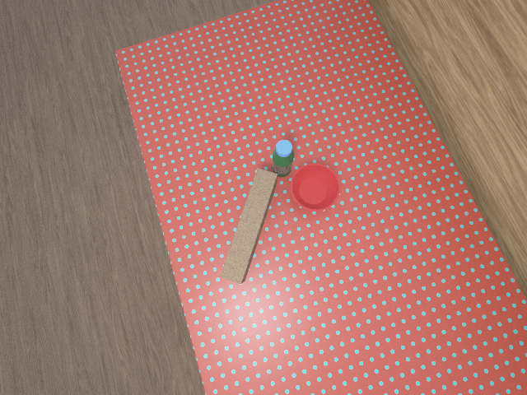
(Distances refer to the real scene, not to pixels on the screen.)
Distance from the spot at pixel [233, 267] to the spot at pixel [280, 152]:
23.5 centimeters
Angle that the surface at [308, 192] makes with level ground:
0 degrees
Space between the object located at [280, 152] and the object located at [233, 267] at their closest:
1.8 centimeters
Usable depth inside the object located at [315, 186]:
3.3 centimeters
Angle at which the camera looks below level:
78 degrees
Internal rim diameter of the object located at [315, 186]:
9.8 centimeters
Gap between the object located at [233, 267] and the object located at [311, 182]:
3.0 centimeters
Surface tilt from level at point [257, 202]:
0 degrees
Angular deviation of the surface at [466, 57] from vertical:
0 degrees
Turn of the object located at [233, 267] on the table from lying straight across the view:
72 degrees
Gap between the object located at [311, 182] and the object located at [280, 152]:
1.4 centimeters
